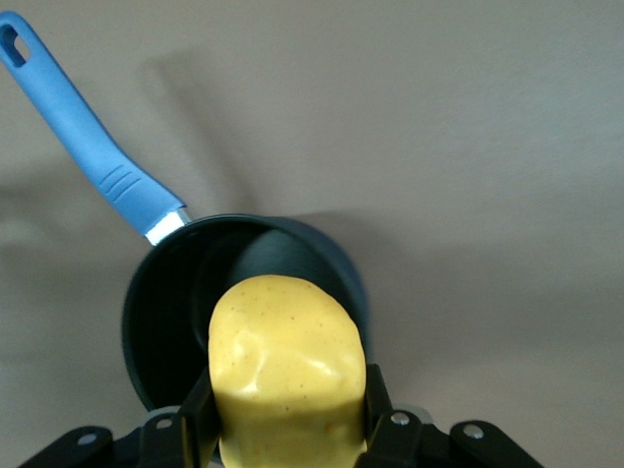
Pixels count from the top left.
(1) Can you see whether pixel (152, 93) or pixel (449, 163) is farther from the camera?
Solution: pixel (152, 93)
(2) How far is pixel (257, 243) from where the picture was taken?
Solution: 0.328 meters
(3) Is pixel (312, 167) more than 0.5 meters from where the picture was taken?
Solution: no
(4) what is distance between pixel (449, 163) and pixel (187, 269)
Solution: 0.219 meters
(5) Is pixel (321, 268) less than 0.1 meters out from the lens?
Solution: no
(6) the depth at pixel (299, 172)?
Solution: 0.317 meters
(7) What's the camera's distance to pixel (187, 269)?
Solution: 0.315 meters
